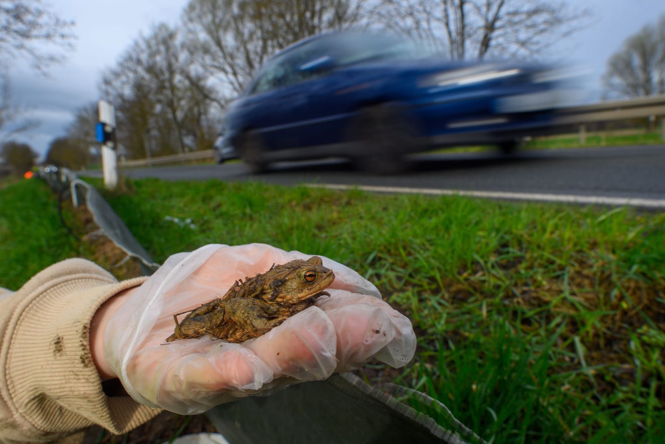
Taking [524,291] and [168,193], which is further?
[168,193]

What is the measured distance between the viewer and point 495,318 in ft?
6.08

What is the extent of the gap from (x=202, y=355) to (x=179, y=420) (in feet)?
3.35

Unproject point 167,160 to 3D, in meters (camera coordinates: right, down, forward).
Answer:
(-10.26, -3.85, 23.86)

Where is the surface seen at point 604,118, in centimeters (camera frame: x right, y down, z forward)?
(562, -214, 792)

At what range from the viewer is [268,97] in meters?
6.45

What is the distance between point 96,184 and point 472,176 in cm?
605

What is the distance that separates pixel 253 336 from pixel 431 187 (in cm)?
324

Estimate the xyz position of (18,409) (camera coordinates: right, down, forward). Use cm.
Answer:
(-102, 61, 125)

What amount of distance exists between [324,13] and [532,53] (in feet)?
34.4

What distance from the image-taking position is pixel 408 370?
1685 mm

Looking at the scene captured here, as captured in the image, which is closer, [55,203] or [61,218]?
[61,218]

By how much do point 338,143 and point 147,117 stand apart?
27770 mm

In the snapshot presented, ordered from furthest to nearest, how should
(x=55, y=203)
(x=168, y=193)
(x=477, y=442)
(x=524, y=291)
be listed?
1. (x=55, y=203)
2. (x=168, y=193)
3. (x=524, y=291)
4. (x=477, y=442)

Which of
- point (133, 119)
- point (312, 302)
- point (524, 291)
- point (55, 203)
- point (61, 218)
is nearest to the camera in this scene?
point (312, 302)

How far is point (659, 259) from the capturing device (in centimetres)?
194

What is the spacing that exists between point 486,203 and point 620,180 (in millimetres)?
1879

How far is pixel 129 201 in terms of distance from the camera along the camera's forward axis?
14.6 feet

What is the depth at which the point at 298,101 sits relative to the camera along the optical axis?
5836 millimetres

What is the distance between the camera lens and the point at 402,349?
34.4 inches

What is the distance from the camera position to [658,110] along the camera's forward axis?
7461 millimetres

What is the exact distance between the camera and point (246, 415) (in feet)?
4.19
